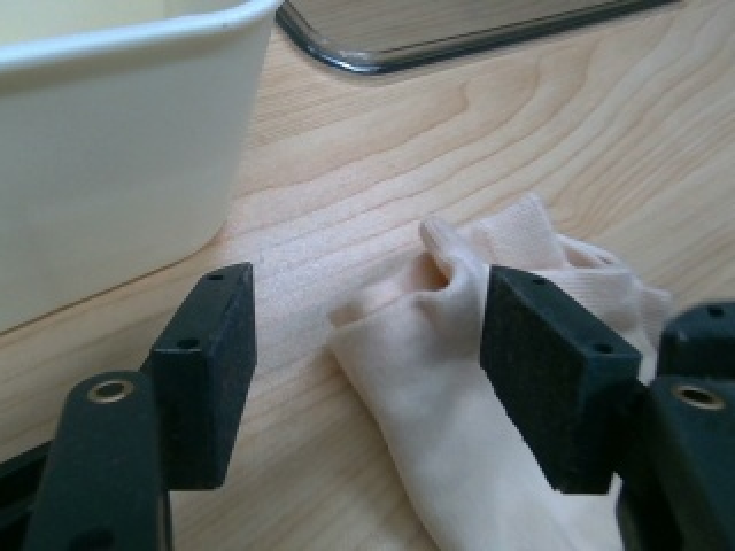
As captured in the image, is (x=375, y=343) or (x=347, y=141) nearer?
(x=375, y=343)

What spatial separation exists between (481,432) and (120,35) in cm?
10.3

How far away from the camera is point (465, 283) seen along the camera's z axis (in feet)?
0.389

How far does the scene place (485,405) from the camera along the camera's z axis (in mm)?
119

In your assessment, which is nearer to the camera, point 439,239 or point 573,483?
point 573,483

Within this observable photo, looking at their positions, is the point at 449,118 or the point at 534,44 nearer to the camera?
the point at 449,118

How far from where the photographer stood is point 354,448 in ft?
0.416

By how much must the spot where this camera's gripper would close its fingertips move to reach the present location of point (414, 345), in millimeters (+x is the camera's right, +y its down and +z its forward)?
(11, 8, 1)

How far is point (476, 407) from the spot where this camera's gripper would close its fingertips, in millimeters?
35

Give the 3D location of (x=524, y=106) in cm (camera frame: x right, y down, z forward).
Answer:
(6.9, -7.4, 22.6)

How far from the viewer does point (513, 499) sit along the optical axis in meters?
0.107

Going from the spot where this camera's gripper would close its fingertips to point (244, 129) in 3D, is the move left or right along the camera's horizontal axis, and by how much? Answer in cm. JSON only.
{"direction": "left", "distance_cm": 2.6}

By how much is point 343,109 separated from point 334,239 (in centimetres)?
6.1

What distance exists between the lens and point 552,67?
251mm

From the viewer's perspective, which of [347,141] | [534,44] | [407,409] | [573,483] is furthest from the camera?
[534,44]

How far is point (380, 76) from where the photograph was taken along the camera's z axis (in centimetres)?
20.7

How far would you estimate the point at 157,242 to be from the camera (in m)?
0.118

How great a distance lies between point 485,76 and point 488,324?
0.165m

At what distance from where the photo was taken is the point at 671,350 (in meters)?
0.121

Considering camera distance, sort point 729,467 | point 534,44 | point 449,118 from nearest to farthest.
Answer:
point 729,467, point 449,118, point 534,44

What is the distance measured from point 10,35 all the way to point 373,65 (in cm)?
13.3

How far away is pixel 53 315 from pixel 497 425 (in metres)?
0.111

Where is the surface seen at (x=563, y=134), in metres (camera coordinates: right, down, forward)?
(0.085, -0.061, 0.225)

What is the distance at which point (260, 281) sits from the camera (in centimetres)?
14.2

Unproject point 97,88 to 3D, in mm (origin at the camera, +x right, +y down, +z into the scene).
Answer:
(-39, -27, 69)

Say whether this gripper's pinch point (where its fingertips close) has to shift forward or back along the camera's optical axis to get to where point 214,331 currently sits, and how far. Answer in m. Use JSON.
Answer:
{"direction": "back", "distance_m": 0.040}

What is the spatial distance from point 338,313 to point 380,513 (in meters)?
0.053
